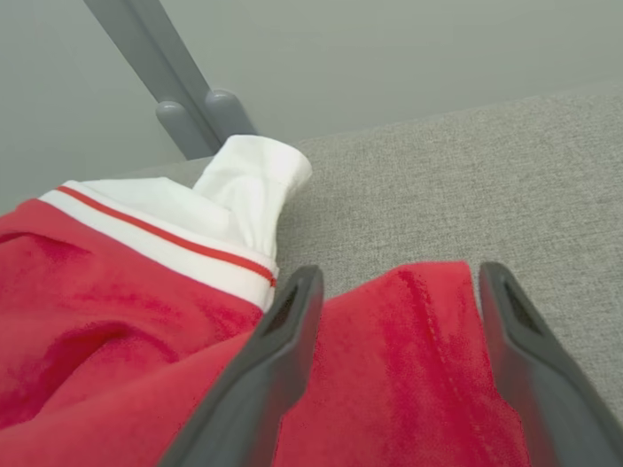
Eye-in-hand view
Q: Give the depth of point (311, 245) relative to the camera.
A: It's about 7.9 in away.
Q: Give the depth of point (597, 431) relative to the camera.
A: It's about 2.3 in away.
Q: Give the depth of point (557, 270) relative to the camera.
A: It's about 6.1 in away.
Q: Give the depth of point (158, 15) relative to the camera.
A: It's about 19.0 in away.
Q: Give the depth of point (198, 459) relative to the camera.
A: It's about 2.6 in away.
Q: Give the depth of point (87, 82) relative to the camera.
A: It's about 21.9 in away.
